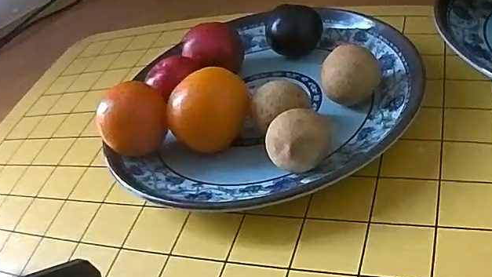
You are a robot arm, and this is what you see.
Image-space vertical direction needed to move the oval blue-patterned plate at <234, 179> onto the small brown round fruit at <348, 73>: up or down? Format: JSON
Answer: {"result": "up"}
Taking the small brown round fruit at <348, 73> as the fixed target, in which direction, right or left, must the oval blue-patterned plate at <234, 179> travel within the frame? Format: JSON
Answer: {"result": "right"}
Is the small brown round fruit at <348, 73> narrow enough relative to a 5.5 cm gripper opening? Format: JSON
Answer: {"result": true}
